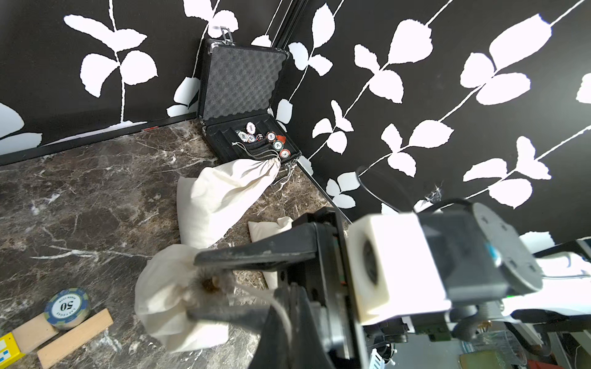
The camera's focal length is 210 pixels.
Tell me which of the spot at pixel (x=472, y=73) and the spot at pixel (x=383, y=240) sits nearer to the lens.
The spot at pixel (x=383, y=240).

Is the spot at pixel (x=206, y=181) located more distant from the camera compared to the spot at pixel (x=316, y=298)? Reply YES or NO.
YES.

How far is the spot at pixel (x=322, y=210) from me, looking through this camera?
17.0 centimetres.

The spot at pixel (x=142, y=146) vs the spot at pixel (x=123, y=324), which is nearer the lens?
The spot at pixel (x=123, y=324).

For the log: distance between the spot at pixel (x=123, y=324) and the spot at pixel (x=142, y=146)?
35.5 centimetres.

